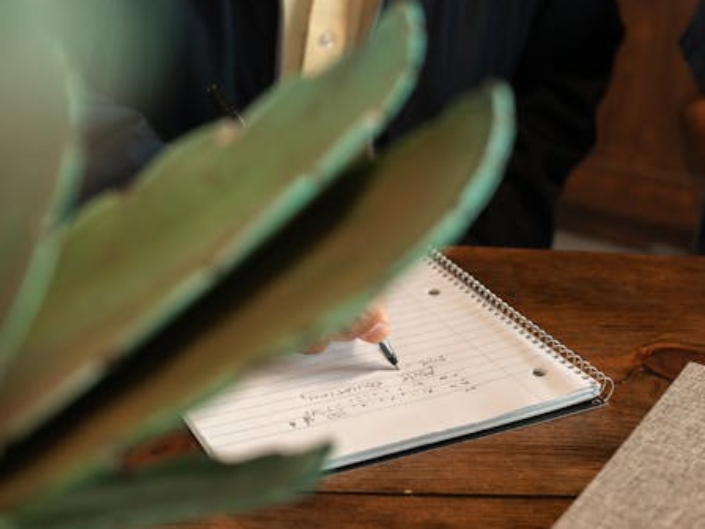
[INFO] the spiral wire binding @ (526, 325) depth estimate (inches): 37.2
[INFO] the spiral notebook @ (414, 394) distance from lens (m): 0.870
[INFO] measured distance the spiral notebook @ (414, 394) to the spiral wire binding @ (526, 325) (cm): 10.5
